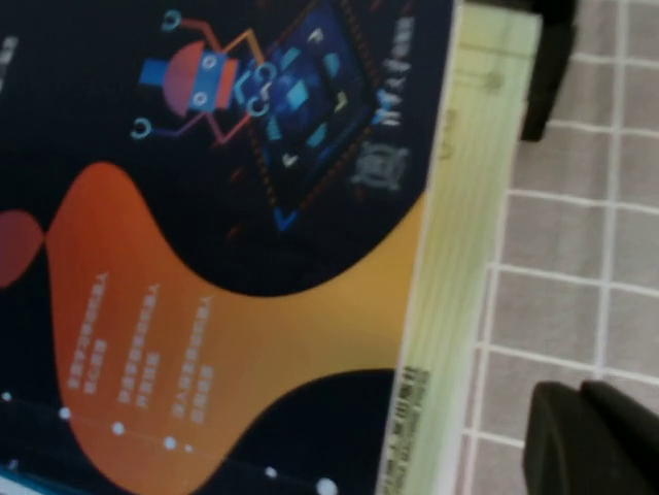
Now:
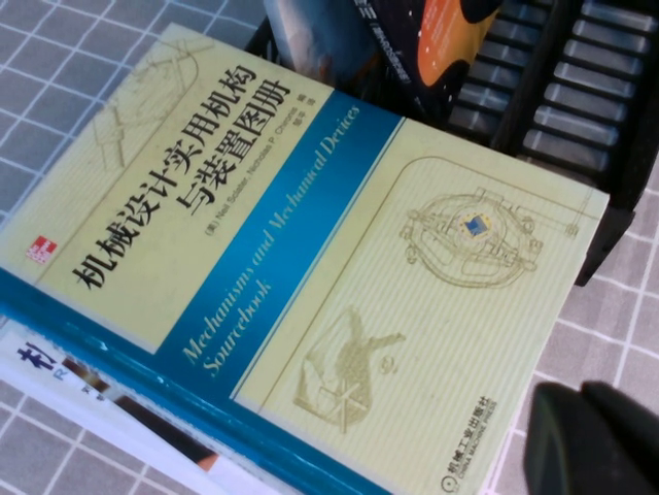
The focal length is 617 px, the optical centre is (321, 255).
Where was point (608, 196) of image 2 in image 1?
[537, 18]
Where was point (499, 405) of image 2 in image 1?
[435, 374]
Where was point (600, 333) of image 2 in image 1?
[572, 198]
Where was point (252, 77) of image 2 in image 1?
out of view
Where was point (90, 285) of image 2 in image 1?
out of view
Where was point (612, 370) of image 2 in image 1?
[595, 243]
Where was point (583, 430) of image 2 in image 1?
on the gripper
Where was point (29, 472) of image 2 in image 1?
out of view
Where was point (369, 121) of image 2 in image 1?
out of view
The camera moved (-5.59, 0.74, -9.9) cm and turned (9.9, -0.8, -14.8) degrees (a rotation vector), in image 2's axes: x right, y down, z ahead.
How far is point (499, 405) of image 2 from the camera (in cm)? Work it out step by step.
In image 1: (435, 374)
Lens distortion: small
Corrected for the turn = (435, 374) rotated by (-9.9, 0.8, 14.8) degrees = (400, 517)
Shift in y = 517 - 405 = 112 px
Pixels from centre = 517 - 255 = 262 px
Depth = (focal length * move down - pixels from centre * move ahead) / shift = (617 * 0.74 - 262 * (-9.9)) / 112 = (456.58 - (-2593.8)) / 112 = 3050.38 / 112 = 27.2 cm
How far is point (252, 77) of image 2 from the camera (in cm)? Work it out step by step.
In image 1: out of view, so can't triangulate
Depth: about 35.9 cm
